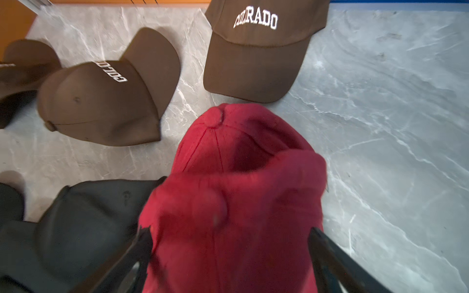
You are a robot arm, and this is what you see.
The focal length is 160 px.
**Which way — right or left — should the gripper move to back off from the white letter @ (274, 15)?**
left

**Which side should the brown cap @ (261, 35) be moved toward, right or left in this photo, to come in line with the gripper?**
left

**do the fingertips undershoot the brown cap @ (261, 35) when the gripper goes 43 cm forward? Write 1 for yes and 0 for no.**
0

